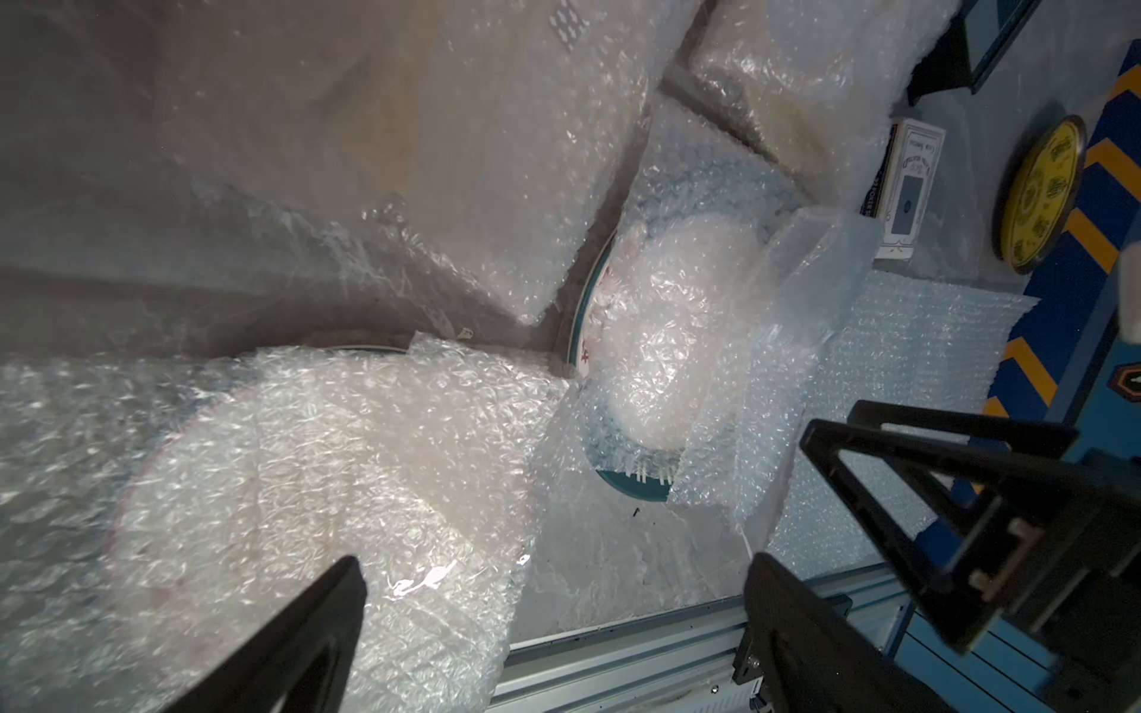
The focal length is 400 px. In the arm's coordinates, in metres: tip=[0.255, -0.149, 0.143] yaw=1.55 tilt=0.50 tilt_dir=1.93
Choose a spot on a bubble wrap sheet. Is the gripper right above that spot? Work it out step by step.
Bubble wrap sheet: pixel (192, 483)
Going straight down, the gripper lands at: (467, 426)
Error right in the picture ~ -0.096 m
Error up in the picture ~ -0.007 m
Picture right, in the arm's axes = (cos(yaw), sin(yaw)) = (cos(1.55), sin(1.55)) = (0.021, 1.000)
Picture up, in the arm's axes = (-sin(yaw), cos(yaw)) = (-1.000, 0.021)
Move = error right * picture right + error up * picture up = -0.096 * (0.021, 1.000) + (-0.007) * (-1.000, 0.021) = (0.005, -0.096) m
New position = tip + move = (0.255, -0.149) + (0.005, -0.096) = (0.260, -0.245) m
Distance to move = sqrt(0.005**2 + (-0.096)**2) = 0.096 m
Lined up (within 0.02 m)? 0.096 >= 0.02, so no
